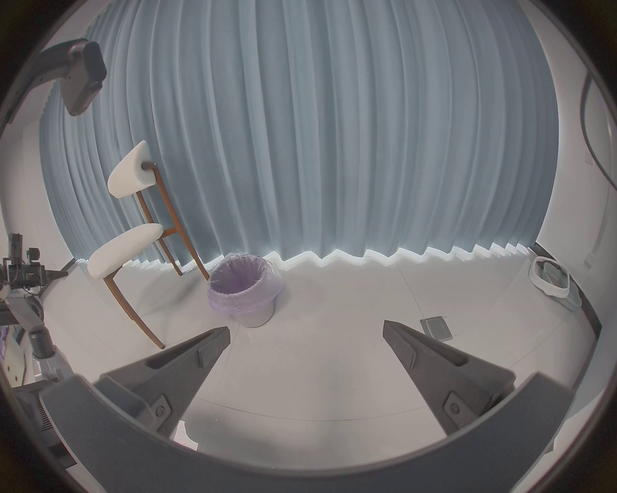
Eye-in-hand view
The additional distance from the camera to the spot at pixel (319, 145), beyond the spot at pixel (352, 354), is 114 millimeters.
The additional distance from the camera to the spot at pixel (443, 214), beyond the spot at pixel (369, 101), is 256 millimeters.
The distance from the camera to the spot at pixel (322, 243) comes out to 921 millimeters.
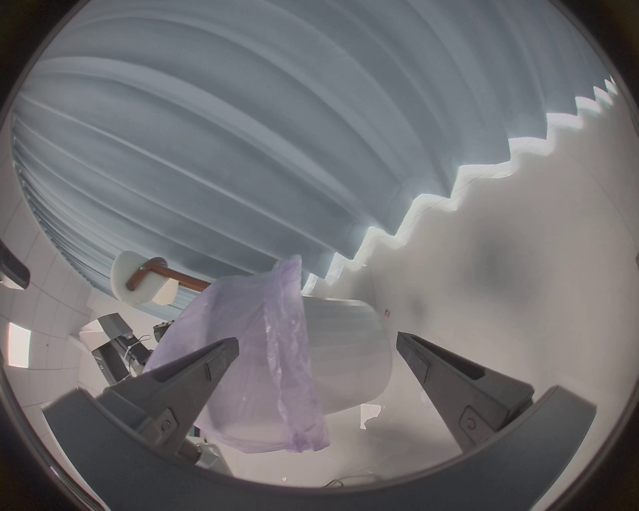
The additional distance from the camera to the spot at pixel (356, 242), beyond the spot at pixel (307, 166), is 295 millimeters.
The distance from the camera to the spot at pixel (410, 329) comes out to 426 millimeters.
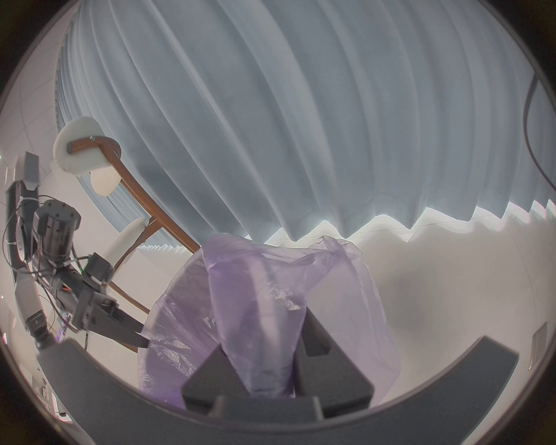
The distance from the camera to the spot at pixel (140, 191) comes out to 320 millimeters.
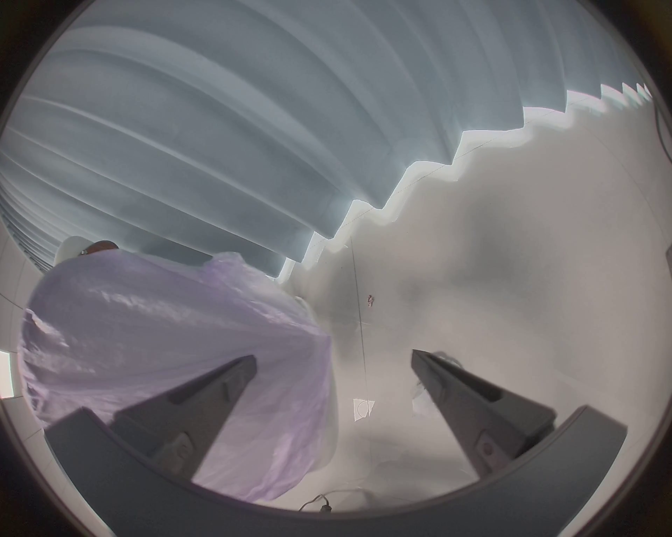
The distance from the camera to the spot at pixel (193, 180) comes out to 408 millimeters.
